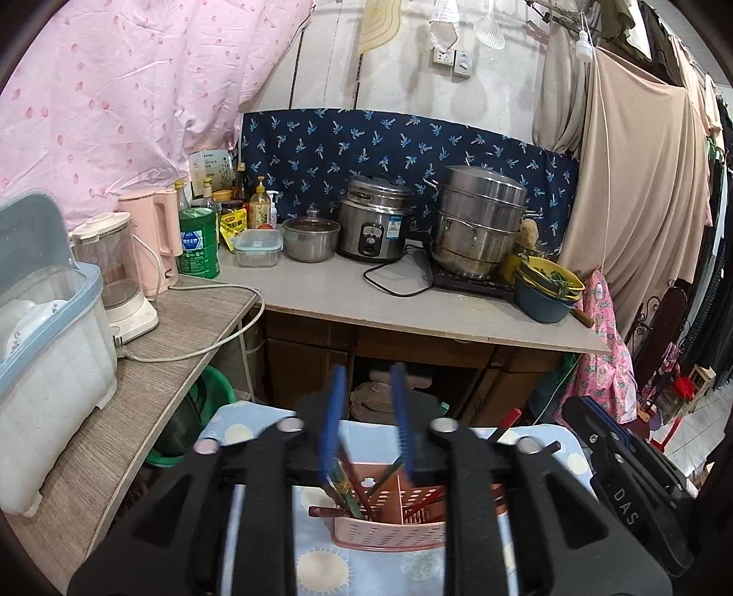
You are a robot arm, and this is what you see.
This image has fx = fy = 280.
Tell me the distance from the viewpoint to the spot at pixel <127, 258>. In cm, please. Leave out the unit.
42

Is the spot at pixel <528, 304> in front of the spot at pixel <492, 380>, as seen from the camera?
yes

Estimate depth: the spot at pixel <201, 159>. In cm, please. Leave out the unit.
80

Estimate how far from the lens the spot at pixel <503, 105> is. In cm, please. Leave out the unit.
92

